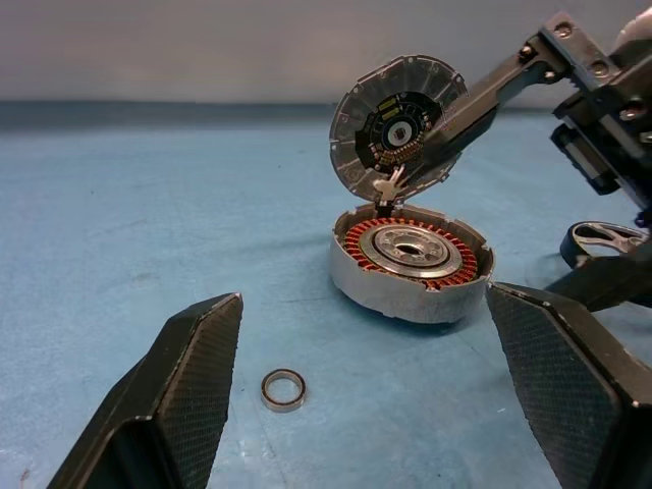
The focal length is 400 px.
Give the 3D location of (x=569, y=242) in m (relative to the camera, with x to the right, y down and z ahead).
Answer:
(0.170, -0.006, 0.278)

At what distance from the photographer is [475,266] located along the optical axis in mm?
228

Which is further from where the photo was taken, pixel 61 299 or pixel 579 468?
pixel 61 299

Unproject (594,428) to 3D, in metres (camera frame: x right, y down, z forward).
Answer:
(0.044, 0.029, 0.065)

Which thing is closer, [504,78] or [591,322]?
[591,322]

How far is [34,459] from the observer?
0.143 metres

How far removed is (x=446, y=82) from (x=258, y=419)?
178 millimetres

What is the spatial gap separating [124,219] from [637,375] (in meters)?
0.290

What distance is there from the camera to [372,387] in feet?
0.602

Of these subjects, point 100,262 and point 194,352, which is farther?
point 100,262

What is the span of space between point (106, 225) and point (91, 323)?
9.6 centimetres

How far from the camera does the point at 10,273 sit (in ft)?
0.708

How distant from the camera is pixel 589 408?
0.066 meters

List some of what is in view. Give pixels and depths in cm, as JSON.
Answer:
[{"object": "motor housing", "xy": [411, 262], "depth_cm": 22.0}]

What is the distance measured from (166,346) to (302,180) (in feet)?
1.019

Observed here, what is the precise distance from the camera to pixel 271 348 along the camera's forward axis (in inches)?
7.72

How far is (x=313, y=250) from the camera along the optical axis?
0.913 ft

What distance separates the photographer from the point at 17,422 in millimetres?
153
